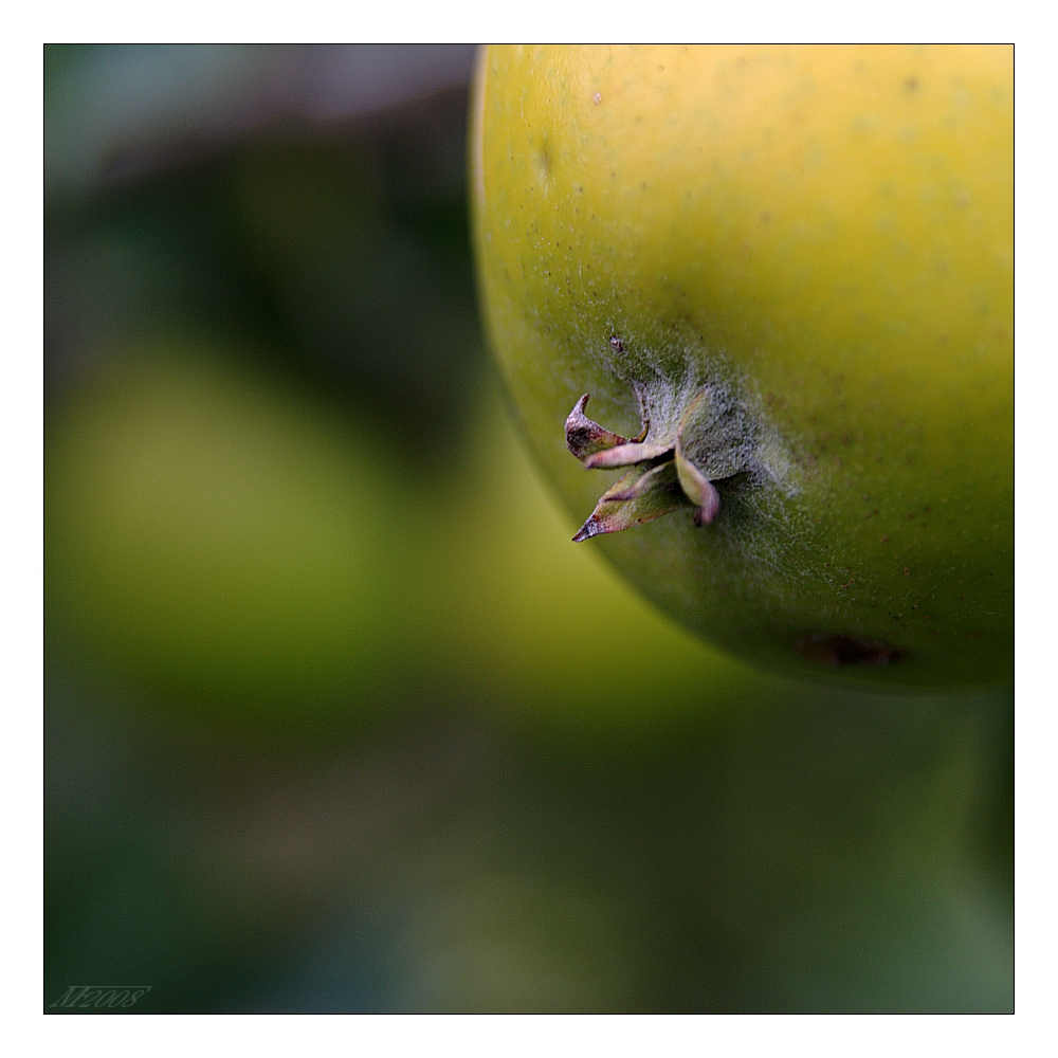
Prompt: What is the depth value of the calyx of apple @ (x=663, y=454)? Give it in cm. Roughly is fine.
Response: 14 centimetres from the camera.

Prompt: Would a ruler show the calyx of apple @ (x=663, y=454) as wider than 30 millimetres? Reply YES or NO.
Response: NO

